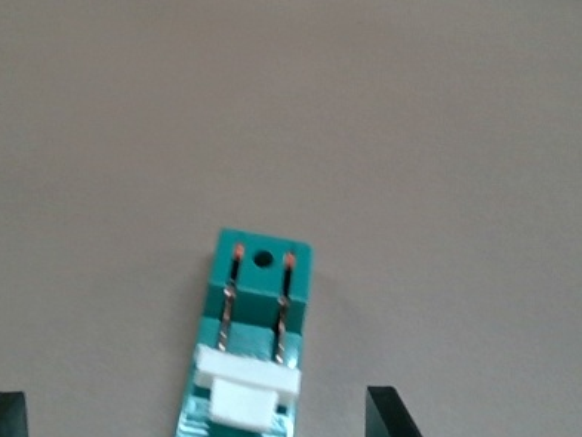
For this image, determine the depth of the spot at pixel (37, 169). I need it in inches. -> Close to 11.7 inches.
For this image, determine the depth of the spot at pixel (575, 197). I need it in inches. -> Close to 13.9 inches.
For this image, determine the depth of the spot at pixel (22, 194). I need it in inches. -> Close to 11.3 inches.
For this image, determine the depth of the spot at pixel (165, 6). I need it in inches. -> Close to 15.9 inches.
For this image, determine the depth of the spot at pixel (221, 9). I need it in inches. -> Close to 16.2 inches.
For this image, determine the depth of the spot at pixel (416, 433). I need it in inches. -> Close to 5.1 inches.
